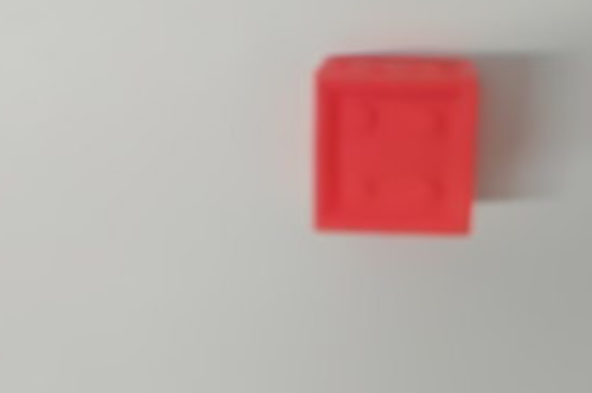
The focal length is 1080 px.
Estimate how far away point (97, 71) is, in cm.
40.2
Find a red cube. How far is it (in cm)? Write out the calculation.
Pixel: (396, 116)
Endpoints: (317, 146), (475, 146)
Size in the image = 475 - 317 = 158 px
Actual size ≈ 5.3 cm
Distance = focal length * actual size / size in the image = 1080 * 5.3 / 158 = 36.2 cm
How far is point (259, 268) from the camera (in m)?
0.423
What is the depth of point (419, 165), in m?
0.361
